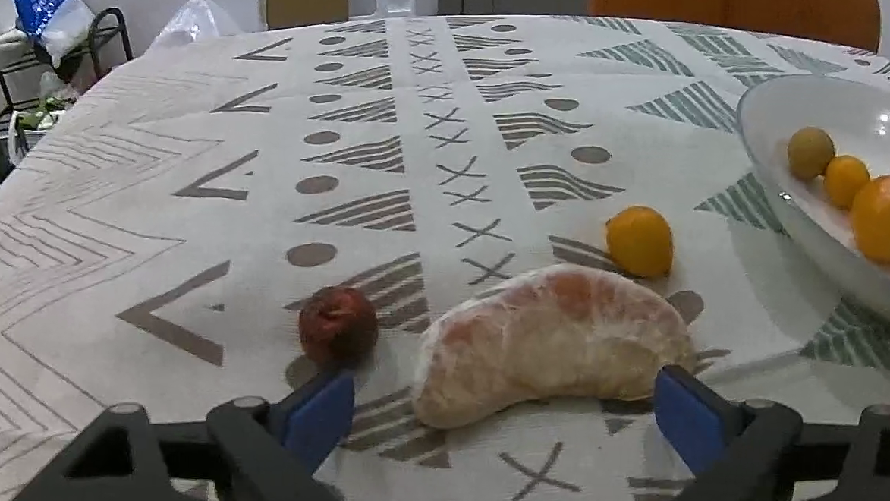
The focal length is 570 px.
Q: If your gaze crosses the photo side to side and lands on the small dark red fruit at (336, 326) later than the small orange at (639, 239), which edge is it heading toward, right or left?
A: left
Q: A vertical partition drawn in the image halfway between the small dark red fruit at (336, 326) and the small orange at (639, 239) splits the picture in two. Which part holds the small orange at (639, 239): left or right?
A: right
